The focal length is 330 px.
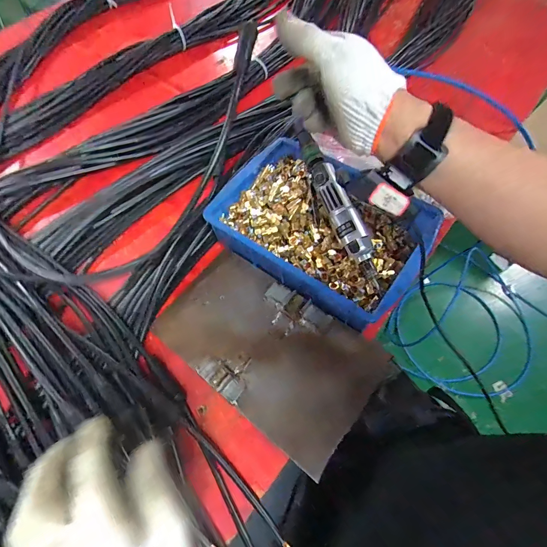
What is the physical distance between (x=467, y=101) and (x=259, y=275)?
0.699 meters

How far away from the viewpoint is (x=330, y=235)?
484 millimetres

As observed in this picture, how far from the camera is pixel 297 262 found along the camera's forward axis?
46.2 centimetres

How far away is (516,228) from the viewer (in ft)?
1.440

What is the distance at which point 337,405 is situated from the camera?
1.372 feet

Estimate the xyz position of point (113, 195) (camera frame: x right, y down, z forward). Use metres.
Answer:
(-0.301, -0.147, 0.616)

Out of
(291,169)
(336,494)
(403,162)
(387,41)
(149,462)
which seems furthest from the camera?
(387,41)

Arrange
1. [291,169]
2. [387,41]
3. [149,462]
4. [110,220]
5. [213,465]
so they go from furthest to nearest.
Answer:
[387,41]
[110,220]
[291,169]
[213,465]
[149,462]

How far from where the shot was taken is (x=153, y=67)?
0.802m

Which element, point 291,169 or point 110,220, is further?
point 110,220

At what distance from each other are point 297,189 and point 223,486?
412 mm

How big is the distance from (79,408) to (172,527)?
20.4 cm

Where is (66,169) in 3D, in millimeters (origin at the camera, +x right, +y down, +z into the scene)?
(-391, -196, 619)

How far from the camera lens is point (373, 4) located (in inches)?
31.40

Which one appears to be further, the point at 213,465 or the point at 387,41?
the point at 387,41

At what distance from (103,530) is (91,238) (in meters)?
0.462

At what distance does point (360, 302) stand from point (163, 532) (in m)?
0.325

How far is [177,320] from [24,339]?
0.665ft

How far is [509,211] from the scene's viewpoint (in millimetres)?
426

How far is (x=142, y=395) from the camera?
412 millimetres

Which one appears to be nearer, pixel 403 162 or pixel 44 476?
pixel 44 476

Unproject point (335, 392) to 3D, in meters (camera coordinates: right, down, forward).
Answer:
(0.081, 0.155, 0.426)

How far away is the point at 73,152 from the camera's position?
0.624 m
